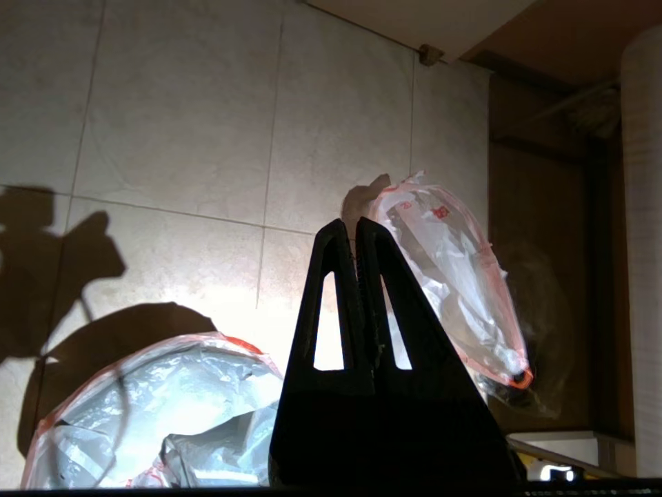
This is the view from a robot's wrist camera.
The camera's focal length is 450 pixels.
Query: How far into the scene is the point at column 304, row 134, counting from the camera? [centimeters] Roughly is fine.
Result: about 88 centimeters
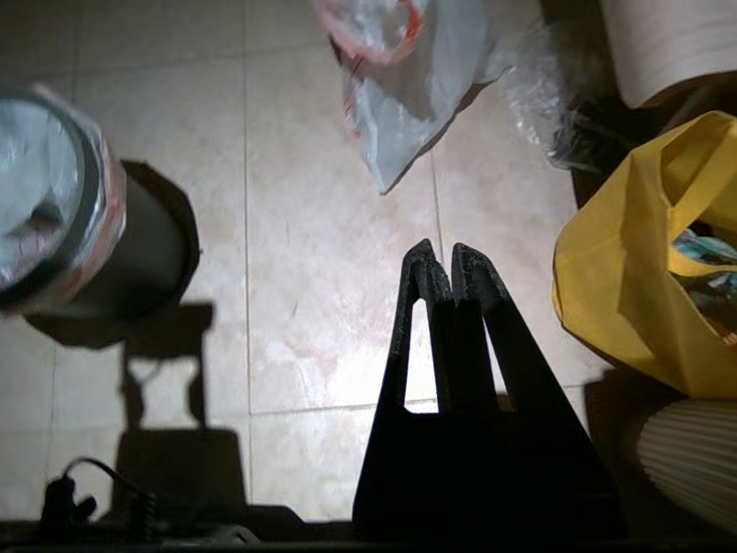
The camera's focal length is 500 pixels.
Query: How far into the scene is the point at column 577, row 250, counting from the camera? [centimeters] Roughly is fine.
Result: about 62 centimeters
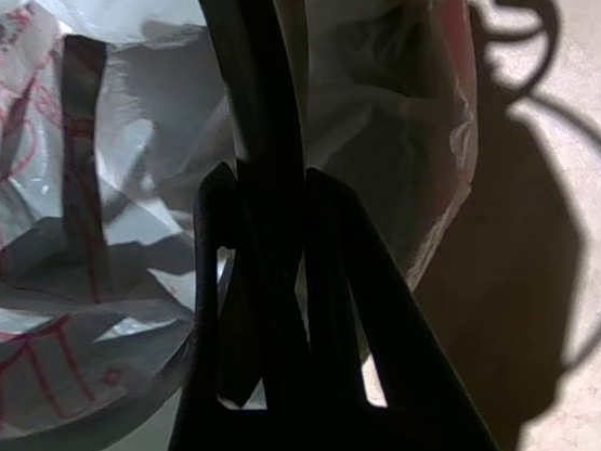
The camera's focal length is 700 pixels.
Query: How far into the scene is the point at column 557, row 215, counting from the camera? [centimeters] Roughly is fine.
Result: about 45 centimeters
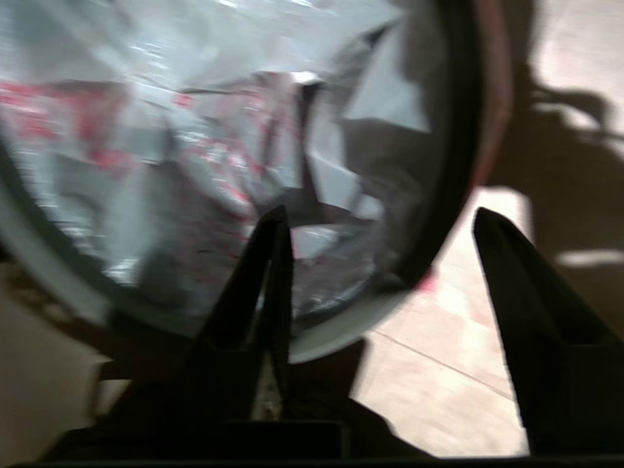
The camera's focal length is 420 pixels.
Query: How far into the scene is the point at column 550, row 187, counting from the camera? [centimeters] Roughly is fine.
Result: about 39 centimeters
